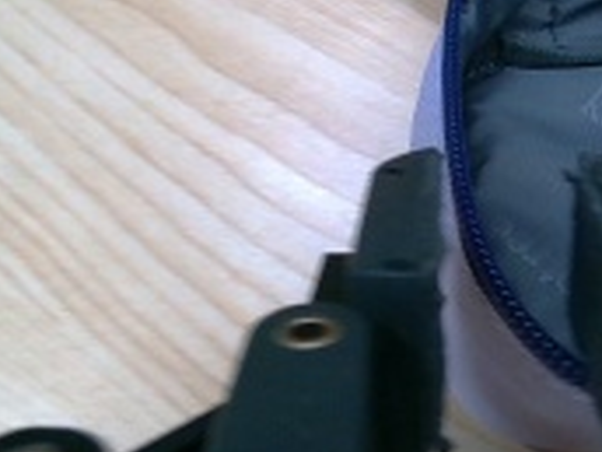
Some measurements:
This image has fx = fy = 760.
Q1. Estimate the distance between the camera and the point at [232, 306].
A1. It's 16.2 cm away.

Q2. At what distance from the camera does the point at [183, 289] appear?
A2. Maybe 16.6 cm.

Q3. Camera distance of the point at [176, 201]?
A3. It's 17.7 cm away.

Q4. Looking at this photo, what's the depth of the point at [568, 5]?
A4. 16.9 cm, roughly.

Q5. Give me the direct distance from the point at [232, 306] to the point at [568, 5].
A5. approx 10.2 cm

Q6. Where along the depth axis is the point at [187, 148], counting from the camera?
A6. 18.4 cm or so.

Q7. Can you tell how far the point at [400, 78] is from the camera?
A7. Around 18.4 cm.

